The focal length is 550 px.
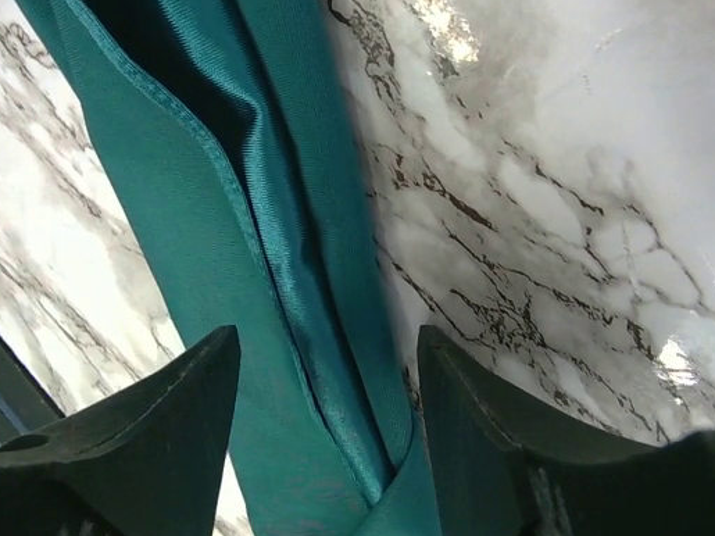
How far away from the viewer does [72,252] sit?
0.23 metres

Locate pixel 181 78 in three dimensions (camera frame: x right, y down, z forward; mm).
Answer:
(-40, -43, 122)

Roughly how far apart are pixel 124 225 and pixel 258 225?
0.09 m

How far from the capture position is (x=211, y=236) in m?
0.15

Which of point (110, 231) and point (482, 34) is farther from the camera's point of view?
point (110, 231)

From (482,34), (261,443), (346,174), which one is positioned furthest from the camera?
(261,443)

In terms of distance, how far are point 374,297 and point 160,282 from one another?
7.6cm

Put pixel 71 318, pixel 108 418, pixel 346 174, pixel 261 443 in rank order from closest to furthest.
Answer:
pixel 108 418, pixel 346 174, pixel 261 443, pixel 71 318

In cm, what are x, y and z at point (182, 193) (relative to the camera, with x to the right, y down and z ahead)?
(-4.7, -2.0, 14.6)

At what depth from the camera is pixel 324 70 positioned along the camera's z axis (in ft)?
0.39

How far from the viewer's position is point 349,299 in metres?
0.14

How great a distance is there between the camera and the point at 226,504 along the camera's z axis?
27.0cm

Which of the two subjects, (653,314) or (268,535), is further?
(268,535)

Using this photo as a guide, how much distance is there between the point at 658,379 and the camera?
0.12m

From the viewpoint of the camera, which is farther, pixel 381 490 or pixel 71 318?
pixel 71 318

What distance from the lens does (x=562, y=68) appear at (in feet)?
0.34

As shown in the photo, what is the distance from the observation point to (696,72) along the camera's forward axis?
0.09m

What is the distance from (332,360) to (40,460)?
90mm

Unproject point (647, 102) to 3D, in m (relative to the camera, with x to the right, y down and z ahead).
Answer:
(0.053, -0.030, 0.100)

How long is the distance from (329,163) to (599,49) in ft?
0.20

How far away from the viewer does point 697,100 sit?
9.6 cm

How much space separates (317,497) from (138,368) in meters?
0.11

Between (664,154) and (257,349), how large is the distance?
0.12m
